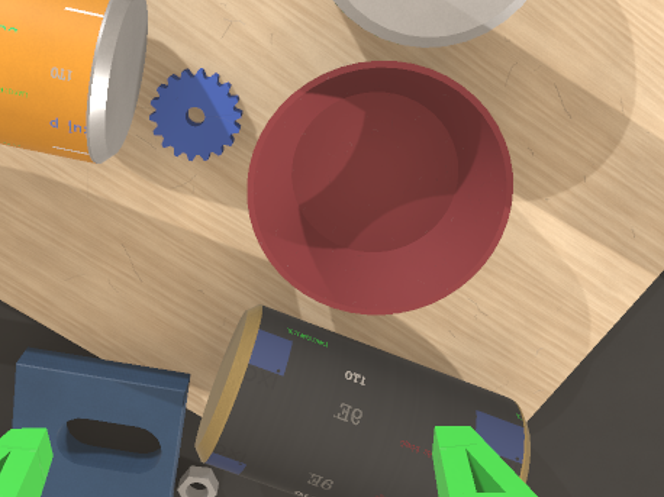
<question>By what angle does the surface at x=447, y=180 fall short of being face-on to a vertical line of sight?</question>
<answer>0°.</answer>
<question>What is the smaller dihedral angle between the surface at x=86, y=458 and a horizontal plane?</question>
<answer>88°.</answer>
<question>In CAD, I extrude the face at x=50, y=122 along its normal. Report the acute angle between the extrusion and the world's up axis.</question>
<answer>26°.</answer>
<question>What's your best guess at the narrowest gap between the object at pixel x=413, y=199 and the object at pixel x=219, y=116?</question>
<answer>19 millimeters.</answer>
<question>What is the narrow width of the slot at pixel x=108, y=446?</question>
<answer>25 millimeters.</answer>
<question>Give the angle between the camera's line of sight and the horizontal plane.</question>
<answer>69°.</answer>
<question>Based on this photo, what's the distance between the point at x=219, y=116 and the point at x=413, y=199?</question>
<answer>84 millimeters.</answer>
